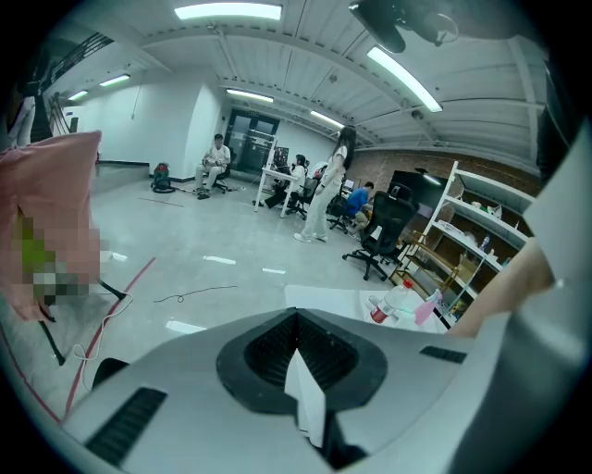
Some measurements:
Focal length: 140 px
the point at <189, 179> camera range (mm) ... 2945
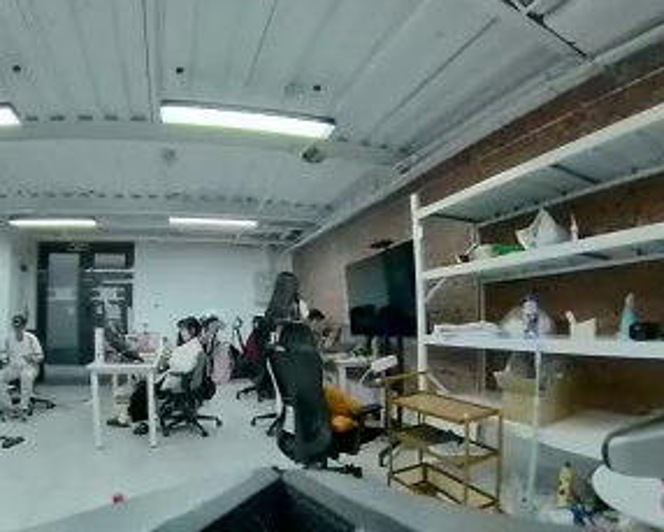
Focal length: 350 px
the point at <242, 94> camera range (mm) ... 2549
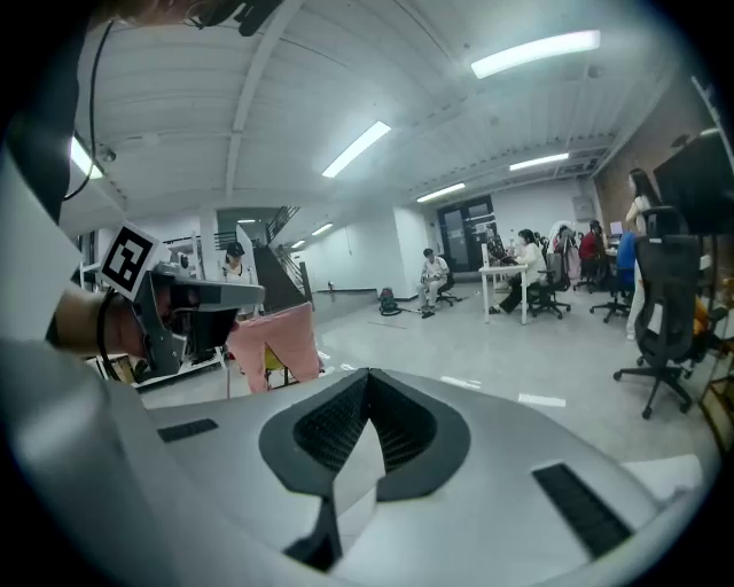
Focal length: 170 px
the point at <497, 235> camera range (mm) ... 1810
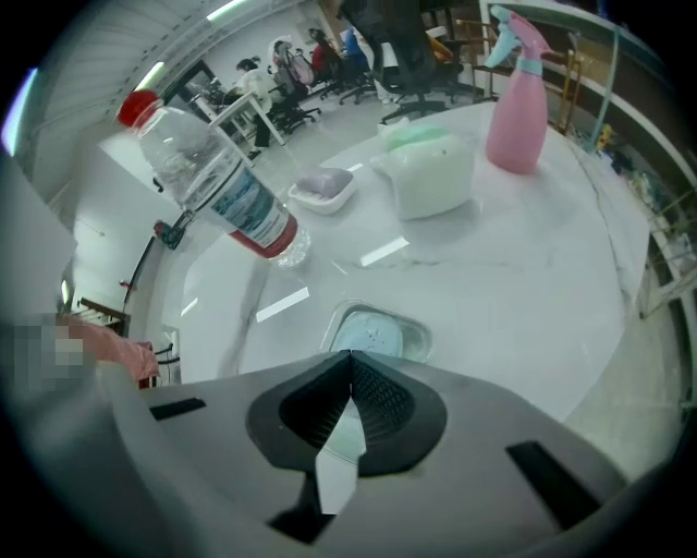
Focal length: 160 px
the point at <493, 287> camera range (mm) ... 127
